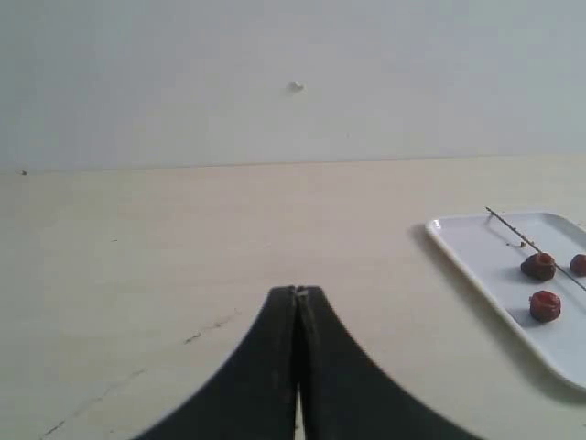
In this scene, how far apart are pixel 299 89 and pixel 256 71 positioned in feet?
0.227

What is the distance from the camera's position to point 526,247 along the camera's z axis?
1.686ft

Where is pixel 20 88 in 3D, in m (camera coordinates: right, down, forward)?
(-0.353, -0.145, 0.593)

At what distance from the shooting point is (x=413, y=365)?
359 millimetres

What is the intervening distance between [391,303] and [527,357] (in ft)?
0.381

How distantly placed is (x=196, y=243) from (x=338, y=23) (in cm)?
36.3

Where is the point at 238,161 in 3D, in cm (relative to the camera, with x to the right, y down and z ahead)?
(-8.3, -5.9, 70.2)

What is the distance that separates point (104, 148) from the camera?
0.653 m

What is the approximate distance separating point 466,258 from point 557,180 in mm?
314

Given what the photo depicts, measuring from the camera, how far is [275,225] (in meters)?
0.542

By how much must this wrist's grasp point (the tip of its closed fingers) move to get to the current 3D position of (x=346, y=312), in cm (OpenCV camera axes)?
(4.8, 7.0, 29.0)

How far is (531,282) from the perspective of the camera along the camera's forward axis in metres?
0.457

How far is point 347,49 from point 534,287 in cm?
39.6

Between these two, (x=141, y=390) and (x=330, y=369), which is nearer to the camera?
(x=330, y=369)

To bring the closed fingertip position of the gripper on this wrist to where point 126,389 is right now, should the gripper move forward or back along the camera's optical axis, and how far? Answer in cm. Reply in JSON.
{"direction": "forward", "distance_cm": 21.0}

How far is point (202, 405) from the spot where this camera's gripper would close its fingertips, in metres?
0.055

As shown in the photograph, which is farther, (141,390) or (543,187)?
(543,187)

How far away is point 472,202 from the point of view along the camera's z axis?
2.034 ft

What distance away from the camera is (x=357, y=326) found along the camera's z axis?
0.394 m

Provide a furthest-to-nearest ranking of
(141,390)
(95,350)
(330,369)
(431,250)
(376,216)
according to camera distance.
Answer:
(376,216), (431,250), (95,350), (141,390), (330,369)

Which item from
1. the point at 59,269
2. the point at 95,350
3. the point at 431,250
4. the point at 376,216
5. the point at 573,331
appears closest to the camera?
the point at 95,350

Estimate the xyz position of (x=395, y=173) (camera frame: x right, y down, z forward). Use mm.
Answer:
(160, -40, 696)

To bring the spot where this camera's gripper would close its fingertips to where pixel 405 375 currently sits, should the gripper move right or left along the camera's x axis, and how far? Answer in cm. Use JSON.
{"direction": "right", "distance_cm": 8.6}

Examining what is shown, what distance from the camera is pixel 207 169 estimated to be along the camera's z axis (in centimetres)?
68.6

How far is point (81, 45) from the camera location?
58.3 cm

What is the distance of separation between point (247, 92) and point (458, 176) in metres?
0.345

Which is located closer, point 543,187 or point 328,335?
point 328,335
